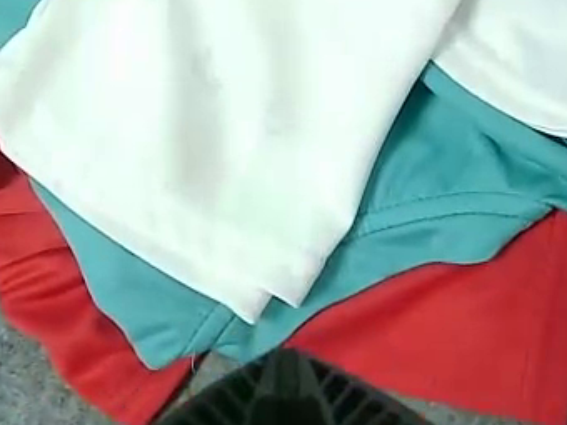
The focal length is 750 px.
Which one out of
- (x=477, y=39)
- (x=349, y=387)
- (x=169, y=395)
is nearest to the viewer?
(x=349, y=387)

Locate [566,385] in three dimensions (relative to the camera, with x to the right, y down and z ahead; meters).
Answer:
(0.098, 0.060, 0.254)

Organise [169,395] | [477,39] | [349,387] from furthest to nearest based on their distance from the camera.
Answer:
[169,395], [477,39], [349,387]

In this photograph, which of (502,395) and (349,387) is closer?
(349,387)

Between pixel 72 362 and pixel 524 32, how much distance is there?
0.674 feet

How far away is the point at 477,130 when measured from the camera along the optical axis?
0.261 meters

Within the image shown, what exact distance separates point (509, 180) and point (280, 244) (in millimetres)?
83

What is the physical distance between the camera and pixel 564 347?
25.7cm

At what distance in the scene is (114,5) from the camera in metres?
0.275

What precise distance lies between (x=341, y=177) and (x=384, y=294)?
0.047 metres

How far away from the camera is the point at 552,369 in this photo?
25.6 cm

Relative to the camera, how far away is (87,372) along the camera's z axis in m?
0.294

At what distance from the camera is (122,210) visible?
25.8 centimetres

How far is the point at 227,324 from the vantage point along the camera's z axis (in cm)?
26.2

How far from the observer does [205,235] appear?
26.0cm

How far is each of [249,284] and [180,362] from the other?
0.051 metres

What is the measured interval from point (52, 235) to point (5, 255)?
22mm

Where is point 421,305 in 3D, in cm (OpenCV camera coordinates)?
(5.0, 3.4, 27.1)

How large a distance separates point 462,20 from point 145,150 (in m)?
0.117

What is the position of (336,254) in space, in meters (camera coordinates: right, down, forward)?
(0.019, 0.015, 0.275)

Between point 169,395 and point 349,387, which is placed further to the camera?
point 169,395

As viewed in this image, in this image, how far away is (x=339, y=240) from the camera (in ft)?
0.877
